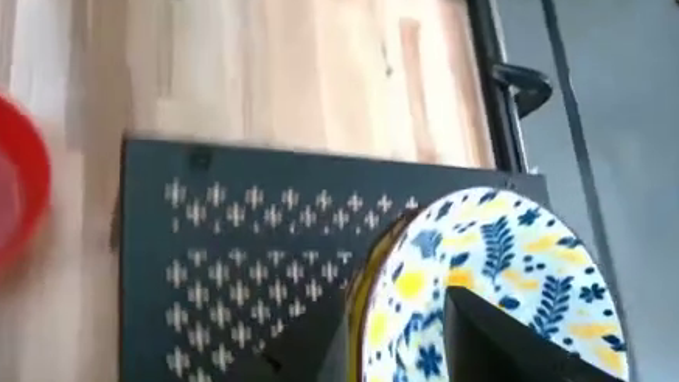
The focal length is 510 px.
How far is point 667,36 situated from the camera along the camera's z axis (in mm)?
2738

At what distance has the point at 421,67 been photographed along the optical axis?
498mm

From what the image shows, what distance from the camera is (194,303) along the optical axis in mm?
189

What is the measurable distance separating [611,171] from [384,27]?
2028mm

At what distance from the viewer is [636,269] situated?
2.039m

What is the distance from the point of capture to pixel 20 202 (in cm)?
30.4

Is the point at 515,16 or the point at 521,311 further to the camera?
the point at 515,16

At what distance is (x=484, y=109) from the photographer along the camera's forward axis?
517 mm

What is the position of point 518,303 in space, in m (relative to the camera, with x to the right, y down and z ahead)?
(0.063, 0.040, 0.175)

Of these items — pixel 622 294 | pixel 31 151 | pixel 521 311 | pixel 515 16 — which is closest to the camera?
pixel 521 311

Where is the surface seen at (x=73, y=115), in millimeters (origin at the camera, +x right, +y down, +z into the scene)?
(-177, -50, 342)

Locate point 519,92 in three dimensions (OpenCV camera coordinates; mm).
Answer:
(188, -102, 526)

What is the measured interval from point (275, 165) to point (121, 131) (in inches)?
7.22

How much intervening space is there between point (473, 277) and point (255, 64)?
303mm

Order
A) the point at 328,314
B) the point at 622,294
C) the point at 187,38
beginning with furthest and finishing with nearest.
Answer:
the point at 622,294
the point at 187,38
the point at 328,314

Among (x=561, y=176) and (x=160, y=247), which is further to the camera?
(x=561, y=176)

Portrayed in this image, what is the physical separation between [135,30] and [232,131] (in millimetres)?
100

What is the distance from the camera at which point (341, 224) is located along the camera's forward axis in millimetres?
226

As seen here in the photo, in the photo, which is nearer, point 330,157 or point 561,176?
point 330,157

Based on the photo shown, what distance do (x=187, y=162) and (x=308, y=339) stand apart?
141 mm

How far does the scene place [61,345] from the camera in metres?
0.295

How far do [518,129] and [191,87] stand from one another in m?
0.317

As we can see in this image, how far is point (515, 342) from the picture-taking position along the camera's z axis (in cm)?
7.5
